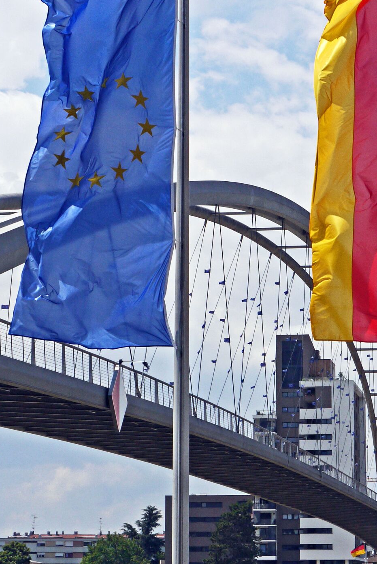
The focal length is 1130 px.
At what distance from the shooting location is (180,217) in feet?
37.7

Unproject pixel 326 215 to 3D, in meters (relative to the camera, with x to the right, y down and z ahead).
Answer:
(1.39, -0.67, 11.44)

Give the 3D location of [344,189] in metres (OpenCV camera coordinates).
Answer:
(1.58, -0.93, 11.49)

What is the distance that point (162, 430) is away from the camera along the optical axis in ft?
119

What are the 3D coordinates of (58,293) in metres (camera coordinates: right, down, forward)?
(-1.33, 0.12, 11.59)

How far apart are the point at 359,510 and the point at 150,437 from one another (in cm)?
3498

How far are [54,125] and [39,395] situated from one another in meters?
17.6

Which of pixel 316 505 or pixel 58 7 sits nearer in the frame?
pixel 58 7

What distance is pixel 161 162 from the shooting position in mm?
11537

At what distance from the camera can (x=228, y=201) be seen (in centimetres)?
3748

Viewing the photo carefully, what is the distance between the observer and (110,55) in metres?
11.9

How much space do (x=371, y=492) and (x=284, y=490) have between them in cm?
1368

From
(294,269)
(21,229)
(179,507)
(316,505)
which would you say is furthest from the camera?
(316,505)

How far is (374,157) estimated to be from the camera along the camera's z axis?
1145 cm

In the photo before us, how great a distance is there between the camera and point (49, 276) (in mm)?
11563

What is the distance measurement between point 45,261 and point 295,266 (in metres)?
40.9

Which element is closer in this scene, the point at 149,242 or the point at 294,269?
the point at 149,242

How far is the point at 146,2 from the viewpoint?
38.9 ft

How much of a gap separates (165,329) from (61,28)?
11.0 feet

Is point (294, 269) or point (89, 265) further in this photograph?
point (294, 269)

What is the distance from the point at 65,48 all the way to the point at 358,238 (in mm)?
3636

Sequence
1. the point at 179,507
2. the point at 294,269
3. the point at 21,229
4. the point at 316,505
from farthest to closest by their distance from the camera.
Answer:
the point at 316,505
the point at 294,269
the point at 21,229
the point at 179,507

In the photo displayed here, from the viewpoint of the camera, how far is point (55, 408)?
3096cm
